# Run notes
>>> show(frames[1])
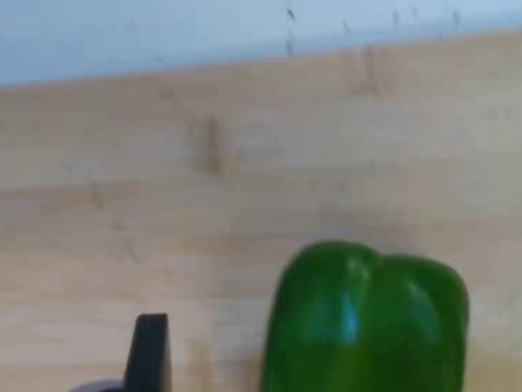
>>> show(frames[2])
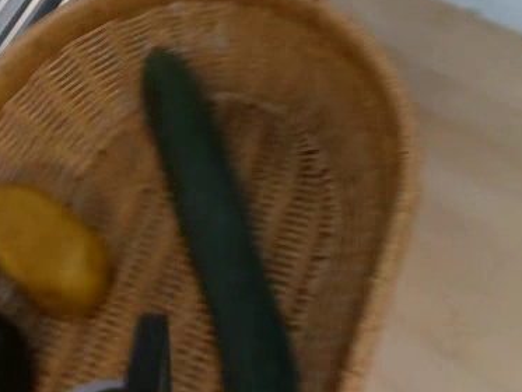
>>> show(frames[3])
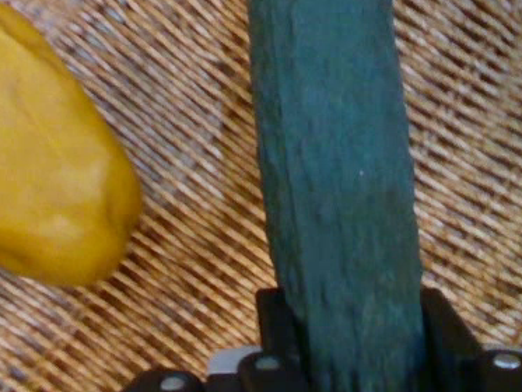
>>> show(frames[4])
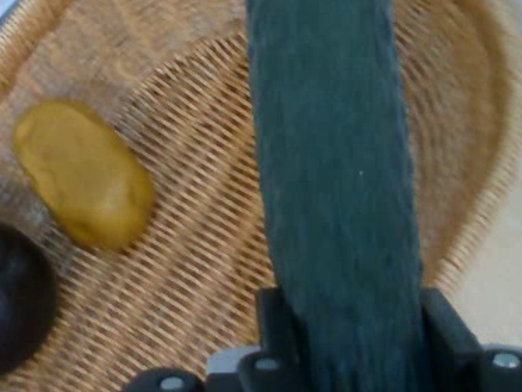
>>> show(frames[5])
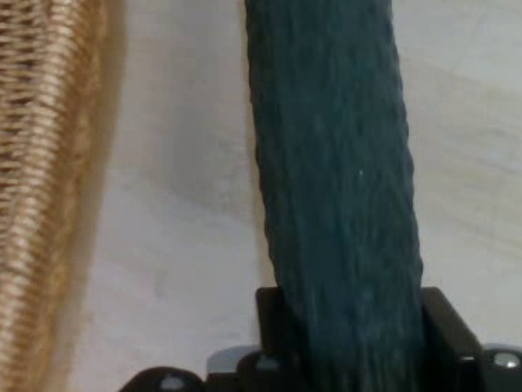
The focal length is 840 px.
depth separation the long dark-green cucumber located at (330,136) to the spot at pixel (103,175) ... 13.6 cm.
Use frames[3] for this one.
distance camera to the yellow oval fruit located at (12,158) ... 22.2 cm.
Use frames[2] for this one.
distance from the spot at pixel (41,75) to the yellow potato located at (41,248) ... 12.1 cm.
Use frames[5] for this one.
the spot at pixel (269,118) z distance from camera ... 16.6 cm.
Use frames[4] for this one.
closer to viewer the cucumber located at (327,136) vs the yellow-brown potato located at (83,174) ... The cucumber.
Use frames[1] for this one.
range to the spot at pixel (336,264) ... 29.0 cm.
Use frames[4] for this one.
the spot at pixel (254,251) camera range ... 43.5 cm.
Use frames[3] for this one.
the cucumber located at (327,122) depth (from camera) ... 16.2 cm.
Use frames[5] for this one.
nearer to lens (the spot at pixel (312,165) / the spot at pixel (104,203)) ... The spot at pixel (312,165).
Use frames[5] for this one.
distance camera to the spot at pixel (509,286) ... 25.8 cm.
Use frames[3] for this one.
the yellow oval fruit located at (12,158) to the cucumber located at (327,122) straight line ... 10.0 cm.
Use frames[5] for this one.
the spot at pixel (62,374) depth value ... 28.1 cm.
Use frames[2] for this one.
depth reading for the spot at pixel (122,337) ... 47.6 cm.
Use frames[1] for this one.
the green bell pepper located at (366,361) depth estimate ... 28.6 cm.
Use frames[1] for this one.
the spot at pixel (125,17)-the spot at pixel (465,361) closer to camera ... The spot at pixel (465,361).
